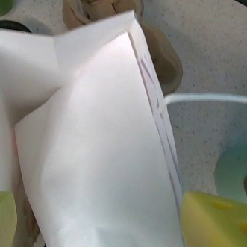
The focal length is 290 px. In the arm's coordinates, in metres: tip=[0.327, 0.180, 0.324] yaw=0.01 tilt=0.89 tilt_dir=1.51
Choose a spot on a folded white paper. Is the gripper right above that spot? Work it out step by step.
Folded white paper: at (92, 139)
Where the gripper would land: (86, 216)
Error right in the picture ≈ 0.004 m
Error up in the picture ≈ 0.045 m
Picture right, in the arm's axes = (cos(yaw), sin(yaw)) = (cos(0.01), sin(0.01)) = (1.000, 0.010)
Picture up, in the arm's axes = (-sin(yaw), cos(yaw)) = (-0.010, 1.000)
Move = error right · picture right + error up · picture up = 0.004 · (1.000, 0.010) + 0.045 · (-0.010, 1.000) = (0.004, 0.045) m
Target = tip + move = (0.327, 0.180) + (0.004, 0.045) = (0.331, 0.225) m
Length of the move = √(0.004² + 0.045²) = 0.045 m
Lined up (within 0.02 m)? 0.045 ≥ 0.02, so no
